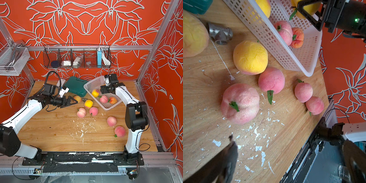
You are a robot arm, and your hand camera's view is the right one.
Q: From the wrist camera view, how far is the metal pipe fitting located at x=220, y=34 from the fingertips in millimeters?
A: 217 mm.
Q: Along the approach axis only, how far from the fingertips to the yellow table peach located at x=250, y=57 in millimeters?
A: 147 mm.
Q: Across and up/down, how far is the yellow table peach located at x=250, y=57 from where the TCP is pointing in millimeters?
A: Left 74 mm, up 47 mm.
